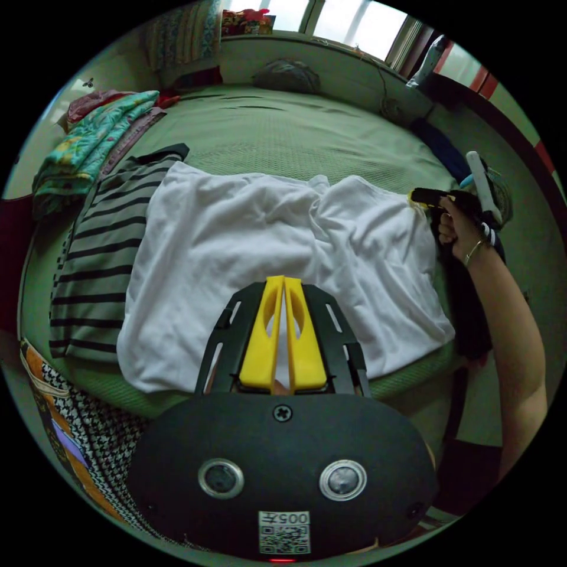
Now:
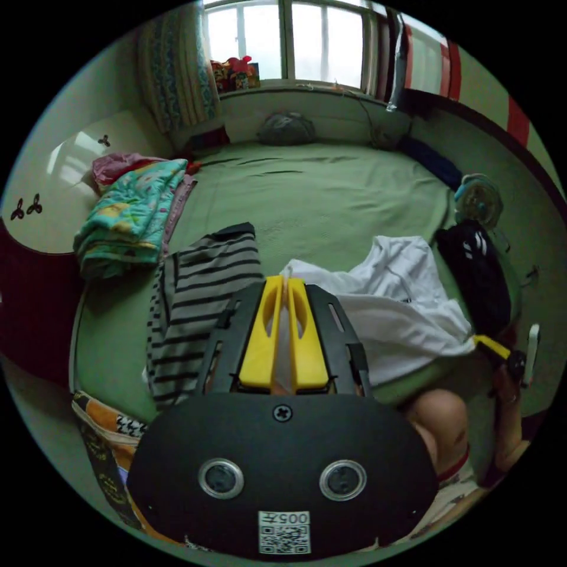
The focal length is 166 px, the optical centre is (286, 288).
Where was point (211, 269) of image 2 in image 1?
[117, 194]
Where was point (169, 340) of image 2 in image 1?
[62, 278]
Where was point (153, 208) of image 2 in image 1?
[100, 137]
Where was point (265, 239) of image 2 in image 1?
[195, 162]
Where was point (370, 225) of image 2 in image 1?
[346, 169]
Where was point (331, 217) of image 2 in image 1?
[296, 150]
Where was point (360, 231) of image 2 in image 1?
[330, 172]
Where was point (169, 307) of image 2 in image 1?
[72, 240]
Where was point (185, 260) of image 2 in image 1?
[103, 186]
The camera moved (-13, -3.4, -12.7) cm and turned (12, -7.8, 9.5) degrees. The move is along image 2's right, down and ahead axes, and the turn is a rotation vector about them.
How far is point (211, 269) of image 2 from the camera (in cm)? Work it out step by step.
In image 1: (117, 194)
Lens distortion: too large to triangulate
Depth: about 37.7 cm
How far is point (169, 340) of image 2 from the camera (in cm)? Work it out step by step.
In image 1: (62, 278)
Lens distortion: too large to triangulate
Depth: about 28.8 cm
